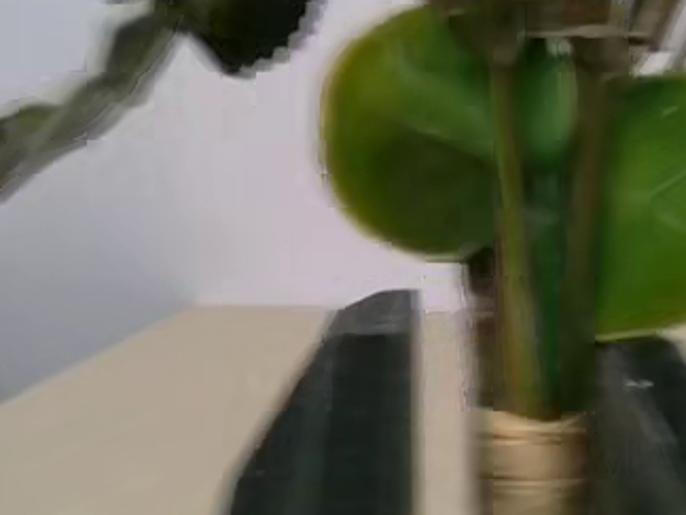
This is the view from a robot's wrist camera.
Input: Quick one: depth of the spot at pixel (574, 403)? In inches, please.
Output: I'd estimate 3.5 in.
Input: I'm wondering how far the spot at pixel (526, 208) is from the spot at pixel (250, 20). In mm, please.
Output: About 37 mm apart.
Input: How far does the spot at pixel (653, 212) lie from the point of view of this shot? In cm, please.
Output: Close to 8.4 cm.
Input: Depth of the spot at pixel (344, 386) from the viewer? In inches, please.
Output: Somewhere near 3.3 in.
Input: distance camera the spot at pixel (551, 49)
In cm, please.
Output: The camera is 8.1 cm from the spot at pixel (551, 49).
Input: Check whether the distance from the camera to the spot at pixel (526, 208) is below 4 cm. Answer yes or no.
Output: No
